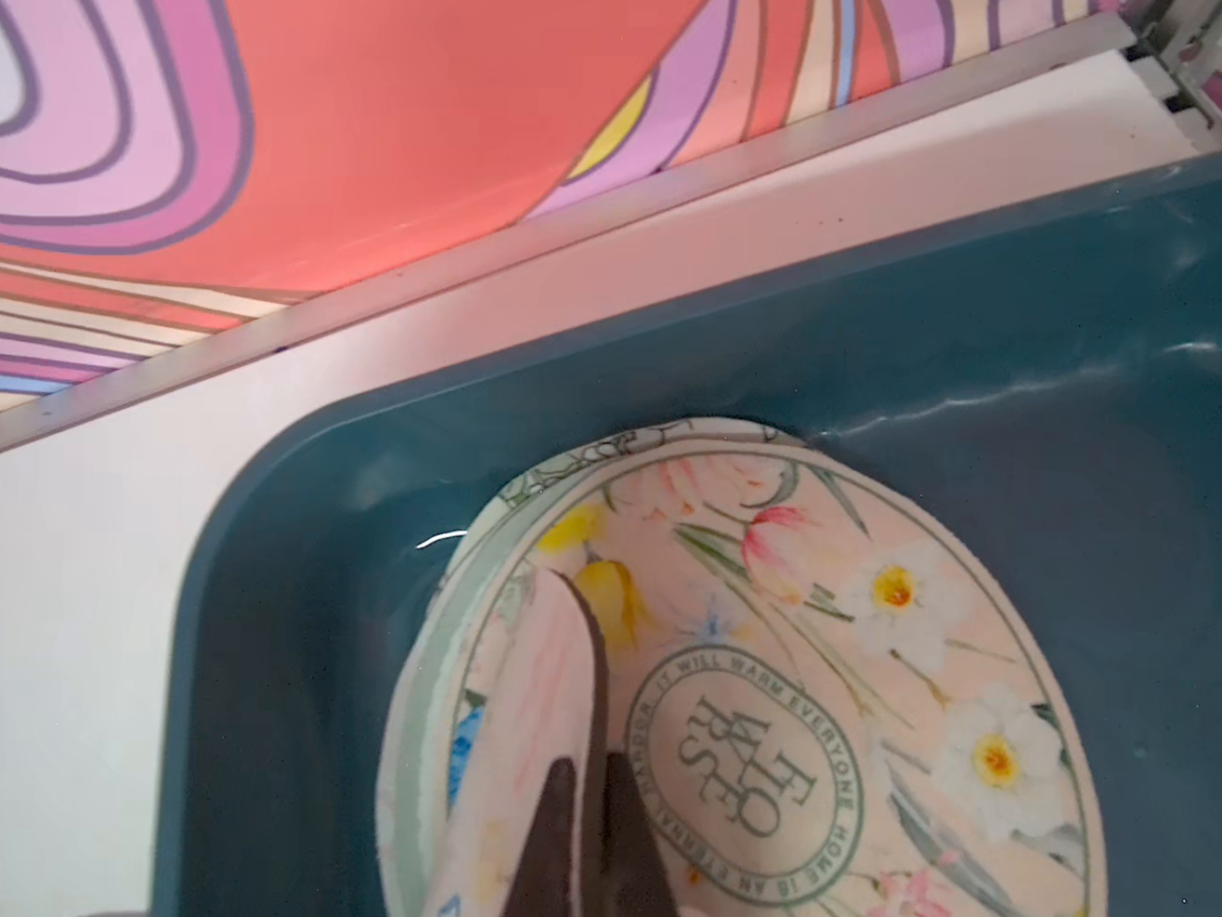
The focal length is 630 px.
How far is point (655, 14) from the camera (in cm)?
23.6
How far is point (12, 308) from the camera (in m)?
0.272
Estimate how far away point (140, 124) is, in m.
0.223
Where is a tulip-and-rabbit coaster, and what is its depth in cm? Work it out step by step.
Position in the image: (823, 708)
Edges: (392, 713), (1070, 713)
Apparent size = 1070 - 392 = 678 px
Physical size: about 18.8 cm
Depth = focal length * physical size / apparent size = 630 * 18.8 / 678 = 17.5 cm
